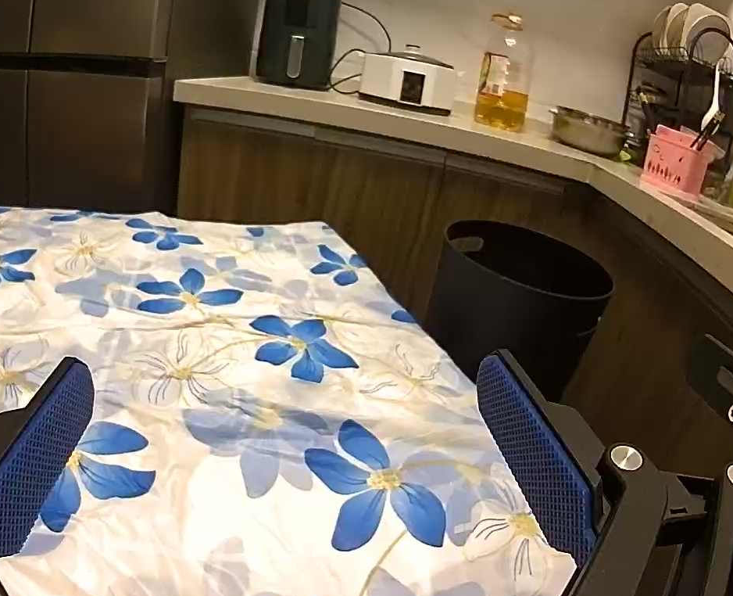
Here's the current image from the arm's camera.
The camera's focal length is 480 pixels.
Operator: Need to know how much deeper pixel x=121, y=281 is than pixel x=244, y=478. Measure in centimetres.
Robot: Roughly 14.8 cm
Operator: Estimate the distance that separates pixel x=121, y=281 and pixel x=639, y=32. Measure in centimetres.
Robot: Roughly 175.5 cm
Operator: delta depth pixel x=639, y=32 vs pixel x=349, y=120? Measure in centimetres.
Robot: Roughly 32.2 cm
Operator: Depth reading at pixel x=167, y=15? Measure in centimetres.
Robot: Roughly 82.1 cm
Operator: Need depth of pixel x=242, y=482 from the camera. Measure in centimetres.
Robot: Roughly 28.2 cm
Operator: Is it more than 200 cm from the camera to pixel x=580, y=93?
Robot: No
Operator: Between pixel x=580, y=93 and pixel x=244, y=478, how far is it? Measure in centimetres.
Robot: Roughly 160.9 cm
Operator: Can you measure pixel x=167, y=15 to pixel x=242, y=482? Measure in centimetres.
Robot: Roughly 95.9 cm
